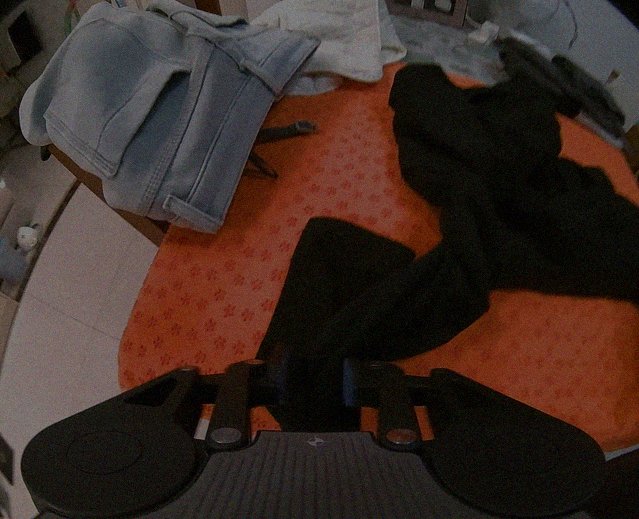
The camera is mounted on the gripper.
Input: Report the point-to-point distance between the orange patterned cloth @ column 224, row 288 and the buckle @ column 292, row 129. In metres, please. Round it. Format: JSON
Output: {"estimate_m": 0.22}
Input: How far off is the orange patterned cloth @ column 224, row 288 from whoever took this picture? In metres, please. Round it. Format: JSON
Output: {"estimate_m": 0.26}
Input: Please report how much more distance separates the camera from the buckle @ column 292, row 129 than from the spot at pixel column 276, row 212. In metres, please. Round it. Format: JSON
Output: {"estimate_m": 0.05}
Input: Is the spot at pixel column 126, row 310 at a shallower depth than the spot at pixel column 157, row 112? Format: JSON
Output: {"estimate": false}
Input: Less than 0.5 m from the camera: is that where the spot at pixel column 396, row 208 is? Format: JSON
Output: {"estimate": true}
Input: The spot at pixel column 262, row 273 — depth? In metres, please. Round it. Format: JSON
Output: {"estimate_m": 0.27}
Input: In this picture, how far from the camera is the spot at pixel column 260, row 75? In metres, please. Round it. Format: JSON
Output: {"estimate_m": 0.27}
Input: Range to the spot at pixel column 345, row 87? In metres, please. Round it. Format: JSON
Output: {"estimate_m": 0.40}
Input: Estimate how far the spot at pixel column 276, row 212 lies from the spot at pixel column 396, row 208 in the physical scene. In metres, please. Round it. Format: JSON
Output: {"estimate_m": 0.12}
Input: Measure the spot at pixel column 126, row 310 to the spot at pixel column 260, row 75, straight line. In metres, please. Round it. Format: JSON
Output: {"estimate_m": 1.17}
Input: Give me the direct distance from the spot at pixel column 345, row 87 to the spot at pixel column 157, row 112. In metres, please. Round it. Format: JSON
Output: {"estimate_m": 0.30}
